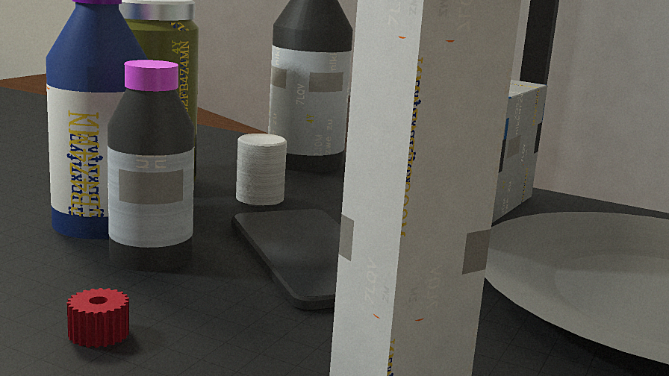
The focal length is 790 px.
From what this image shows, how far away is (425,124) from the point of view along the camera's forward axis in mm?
278

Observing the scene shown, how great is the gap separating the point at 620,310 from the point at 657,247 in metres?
0.117

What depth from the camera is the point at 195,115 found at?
23.94 inches

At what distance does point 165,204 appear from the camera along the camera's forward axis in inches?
17.93

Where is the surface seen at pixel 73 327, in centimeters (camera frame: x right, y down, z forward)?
(-12.3, 6.6, 37.4)

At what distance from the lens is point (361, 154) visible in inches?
11.87

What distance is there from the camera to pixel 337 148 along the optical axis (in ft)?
2.303

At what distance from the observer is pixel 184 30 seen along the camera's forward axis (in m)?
0.571

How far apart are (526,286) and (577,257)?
0.292ft

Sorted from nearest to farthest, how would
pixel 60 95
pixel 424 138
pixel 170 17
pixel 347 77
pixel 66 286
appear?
pixel 424 138 → pixel 66 286 → pixel 60 95 → pixel 170 17 → pixel 347 77

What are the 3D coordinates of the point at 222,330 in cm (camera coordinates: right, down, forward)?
(-5.6, 7.2, 39.9)

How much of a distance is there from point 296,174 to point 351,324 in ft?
1.215

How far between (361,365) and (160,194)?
0.614 ft

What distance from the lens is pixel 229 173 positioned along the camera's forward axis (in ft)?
2.206

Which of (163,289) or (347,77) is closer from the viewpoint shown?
(163,289)

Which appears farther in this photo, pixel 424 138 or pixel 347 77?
pixel 347 77

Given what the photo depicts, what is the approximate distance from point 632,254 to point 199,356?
12.31 inches

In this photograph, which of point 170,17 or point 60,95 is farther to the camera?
point 170,17

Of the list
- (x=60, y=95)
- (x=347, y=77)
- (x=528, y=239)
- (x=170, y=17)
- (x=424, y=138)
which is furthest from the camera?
(x=347, y=77)

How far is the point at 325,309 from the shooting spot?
43.1 cm

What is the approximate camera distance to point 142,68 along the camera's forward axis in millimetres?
439

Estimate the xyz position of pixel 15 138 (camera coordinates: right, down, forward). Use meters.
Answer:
(-0.297, -0.046, 0.735)

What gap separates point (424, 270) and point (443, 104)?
63 millimetres
